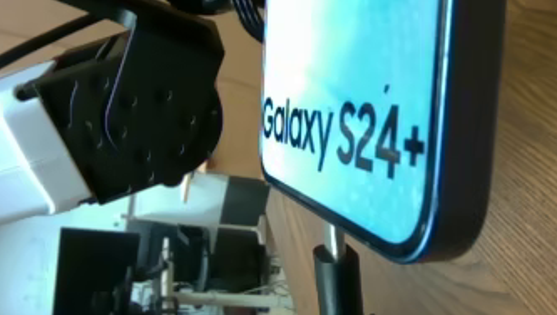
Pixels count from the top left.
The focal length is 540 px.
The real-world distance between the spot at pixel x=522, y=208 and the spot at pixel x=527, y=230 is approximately 1.3cm.
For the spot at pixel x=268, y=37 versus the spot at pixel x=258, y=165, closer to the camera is the spot at pixel x=268, y=37.
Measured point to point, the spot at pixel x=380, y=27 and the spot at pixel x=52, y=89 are 18.6cm apart.
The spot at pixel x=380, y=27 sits 6.9cm from the camera.
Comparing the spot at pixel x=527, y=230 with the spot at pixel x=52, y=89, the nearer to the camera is the spot at pixel x=52, y=89.
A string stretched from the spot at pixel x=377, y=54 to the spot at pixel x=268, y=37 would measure 5.4cm.
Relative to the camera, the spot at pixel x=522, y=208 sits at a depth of 28.9cm.
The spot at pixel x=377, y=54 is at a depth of 7.0cm.
